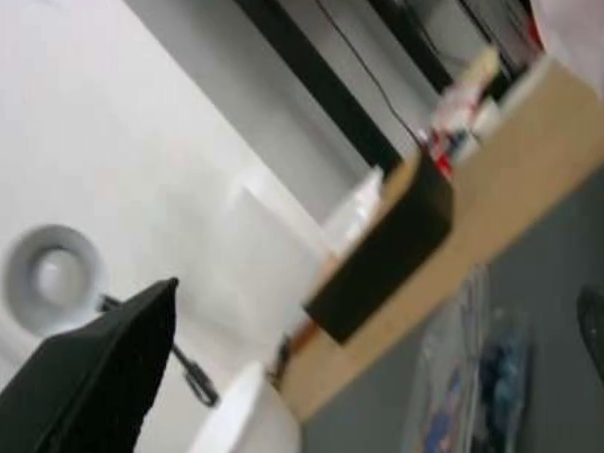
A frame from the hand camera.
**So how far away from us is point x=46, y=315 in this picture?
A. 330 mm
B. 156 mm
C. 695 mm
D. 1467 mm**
C. 695 mm

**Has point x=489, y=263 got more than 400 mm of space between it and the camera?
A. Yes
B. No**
A. Yes

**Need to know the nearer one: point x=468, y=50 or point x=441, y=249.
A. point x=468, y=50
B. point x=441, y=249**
B. point x=441, y=249

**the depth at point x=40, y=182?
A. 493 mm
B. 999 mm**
B. 999 mm

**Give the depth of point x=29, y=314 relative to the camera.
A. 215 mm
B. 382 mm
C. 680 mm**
C. 680 mm

